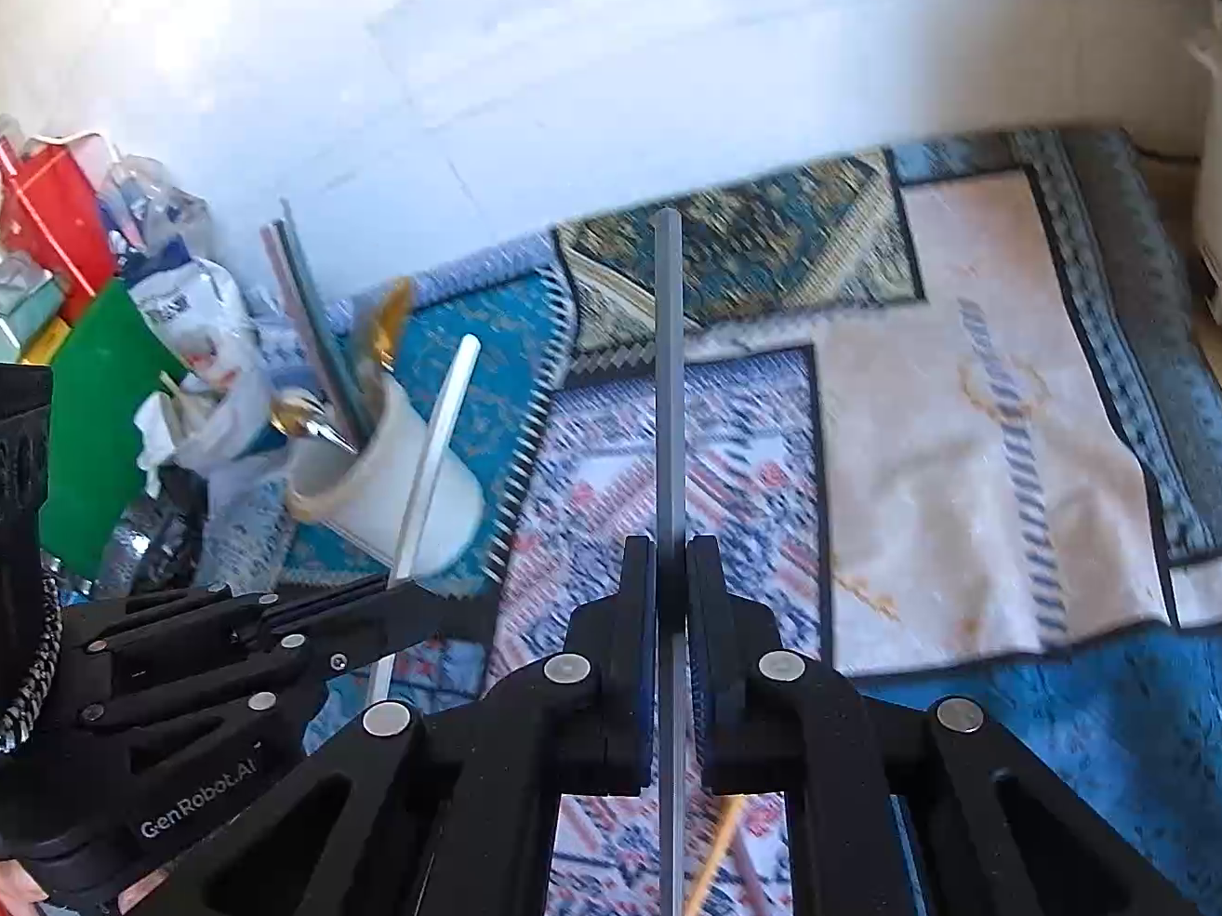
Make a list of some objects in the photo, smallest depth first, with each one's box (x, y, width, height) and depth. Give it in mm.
- gold spoon: [352, 278, 62, 140], 258 mm
- white cup: [286, 376, 199, 202], 261 mm
- gold spoon: [270, 388, 88, 68], 304 mm

